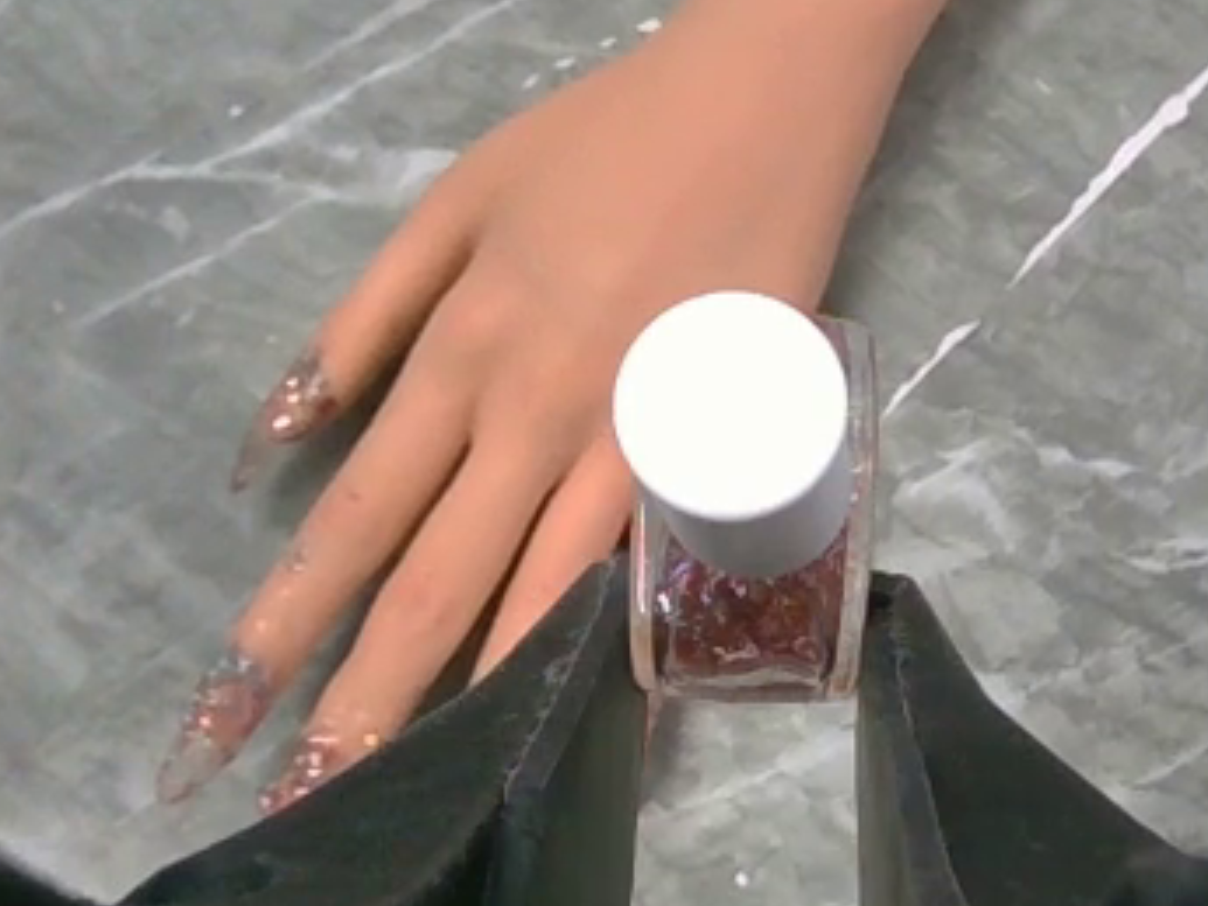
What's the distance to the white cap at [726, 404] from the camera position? From the lens, the white cap at [726, 404] is about 10.0 cm away.
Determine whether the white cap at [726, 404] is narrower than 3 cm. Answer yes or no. Yes
